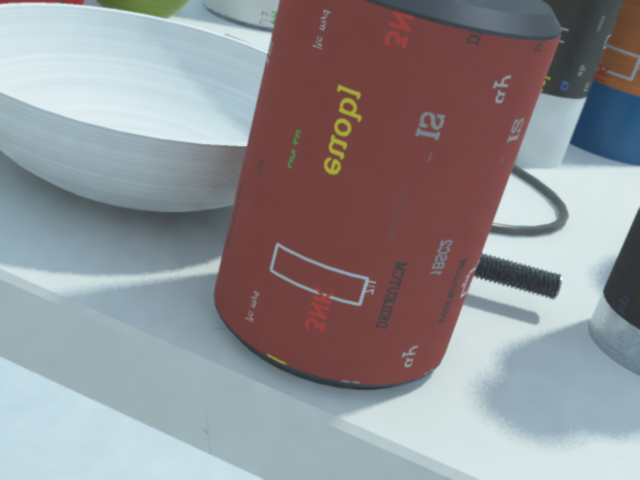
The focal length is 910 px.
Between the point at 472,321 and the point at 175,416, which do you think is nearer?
the point at 175,416

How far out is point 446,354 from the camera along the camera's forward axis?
11.33 inches

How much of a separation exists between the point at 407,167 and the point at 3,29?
207 mm

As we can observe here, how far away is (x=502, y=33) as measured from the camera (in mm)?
212

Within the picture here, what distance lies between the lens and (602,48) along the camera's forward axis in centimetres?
46.8

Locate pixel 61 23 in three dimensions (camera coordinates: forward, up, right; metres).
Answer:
(0.379, 0.090, -0.107)

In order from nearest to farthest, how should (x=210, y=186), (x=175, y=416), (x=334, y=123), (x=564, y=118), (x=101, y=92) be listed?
(x=334, y=123)
(x=175, y=416)
(x=210, y=186)
(x=101, y=92)
(x=564, y=118)

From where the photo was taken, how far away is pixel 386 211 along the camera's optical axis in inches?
8.99

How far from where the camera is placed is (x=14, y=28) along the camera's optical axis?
1.188 ft

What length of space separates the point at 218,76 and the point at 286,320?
182mm

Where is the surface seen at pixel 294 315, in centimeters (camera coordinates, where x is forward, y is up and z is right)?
(24.5, -2.0, -0.7)

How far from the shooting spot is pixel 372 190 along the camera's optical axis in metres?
0.23

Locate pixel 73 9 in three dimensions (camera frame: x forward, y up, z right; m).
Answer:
(0.381, 0.096, -0.103)

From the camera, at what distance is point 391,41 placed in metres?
0.21

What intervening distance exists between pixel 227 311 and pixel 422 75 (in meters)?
0.09

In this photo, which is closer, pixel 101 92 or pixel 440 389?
pixel 440 389

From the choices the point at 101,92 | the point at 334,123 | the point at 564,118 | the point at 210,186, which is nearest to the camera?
the point at 334,123

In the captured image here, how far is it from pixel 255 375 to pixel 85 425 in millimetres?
1221

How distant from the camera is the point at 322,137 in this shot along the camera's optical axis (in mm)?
226

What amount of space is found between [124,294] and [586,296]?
7.13 inches

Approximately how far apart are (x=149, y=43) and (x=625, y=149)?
289 mm

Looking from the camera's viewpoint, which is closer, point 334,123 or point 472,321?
point 334,123

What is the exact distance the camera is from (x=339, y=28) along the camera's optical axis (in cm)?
21.6
